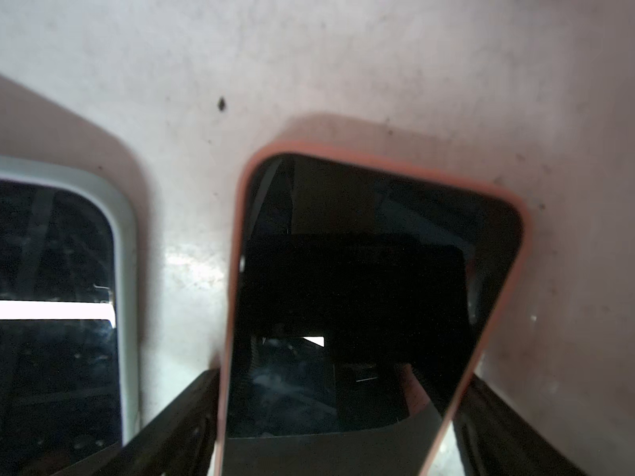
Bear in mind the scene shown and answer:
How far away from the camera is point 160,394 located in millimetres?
110

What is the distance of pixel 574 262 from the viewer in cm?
7.8

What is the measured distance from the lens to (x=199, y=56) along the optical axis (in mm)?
63

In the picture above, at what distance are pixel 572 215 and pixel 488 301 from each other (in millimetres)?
34

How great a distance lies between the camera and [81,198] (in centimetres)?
7.2

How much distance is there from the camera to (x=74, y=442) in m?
0.099

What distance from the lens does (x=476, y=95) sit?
6.4cm

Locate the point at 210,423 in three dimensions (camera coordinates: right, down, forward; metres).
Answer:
(-0.034, 0.055, 0.088)

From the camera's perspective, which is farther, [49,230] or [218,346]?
[218,346]

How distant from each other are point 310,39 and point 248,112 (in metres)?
0.021

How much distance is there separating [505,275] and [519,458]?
4.0 centimetres

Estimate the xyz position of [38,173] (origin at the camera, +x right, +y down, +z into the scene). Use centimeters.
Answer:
(-6.9, -1.5, 7.0)

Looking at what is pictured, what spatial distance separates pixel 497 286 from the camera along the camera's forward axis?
0.073 metres

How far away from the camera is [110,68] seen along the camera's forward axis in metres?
0.066

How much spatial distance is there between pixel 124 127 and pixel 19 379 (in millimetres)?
80

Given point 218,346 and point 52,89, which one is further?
point 218,346
